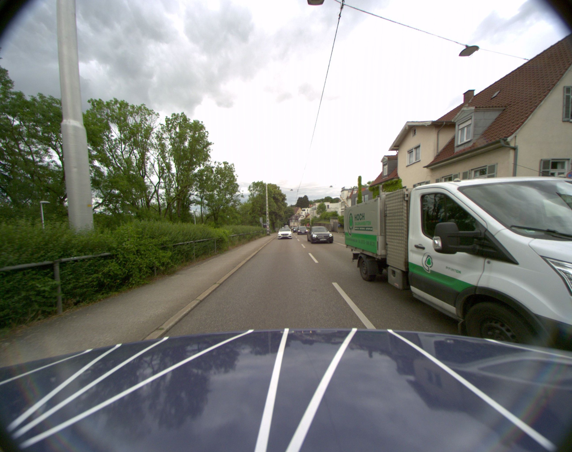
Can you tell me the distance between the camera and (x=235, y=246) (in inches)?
567

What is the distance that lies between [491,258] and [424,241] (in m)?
0.75

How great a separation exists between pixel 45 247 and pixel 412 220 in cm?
632

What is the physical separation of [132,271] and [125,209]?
2586 cm

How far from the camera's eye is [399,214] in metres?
3.87

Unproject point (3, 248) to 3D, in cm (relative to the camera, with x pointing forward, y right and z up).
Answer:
(300, -424, -30)

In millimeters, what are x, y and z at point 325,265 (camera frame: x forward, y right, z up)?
(8408, 1593, -1563)

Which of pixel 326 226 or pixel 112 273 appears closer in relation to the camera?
pixel 112 273

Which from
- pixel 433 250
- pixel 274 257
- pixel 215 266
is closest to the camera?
pixel 433 250

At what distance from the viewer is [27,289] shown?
3096 mm

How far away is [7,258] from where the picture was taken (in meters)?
3.02

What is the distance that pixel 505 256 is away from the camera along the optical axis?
239cm

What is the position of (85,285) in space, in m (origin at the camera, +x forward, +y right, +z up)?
(3.95, -3.96, -1.13)

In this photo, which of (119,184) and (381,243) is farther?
(119,184)

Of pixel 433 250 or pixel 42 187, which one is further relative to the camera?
pixel 42 187

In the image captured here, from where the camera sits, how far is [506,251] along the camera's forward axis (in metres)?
2.52

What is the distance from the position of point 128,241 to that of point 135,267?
955 millimetres

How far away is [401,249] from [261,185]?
171 feet

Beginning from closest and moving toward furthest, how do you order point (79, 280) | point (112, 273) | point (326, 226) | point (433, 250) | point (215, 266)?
point (433, 250) → point (79, 280) → point (112, 273) → point (215, 266) → point (326, 226)

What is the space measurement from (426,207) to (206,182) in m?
38.5

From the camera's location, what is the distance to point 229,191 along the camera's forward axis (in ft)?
148

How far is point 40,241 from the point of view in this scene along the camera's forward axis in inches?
133

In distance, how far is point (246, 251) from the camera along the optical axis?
530 inches
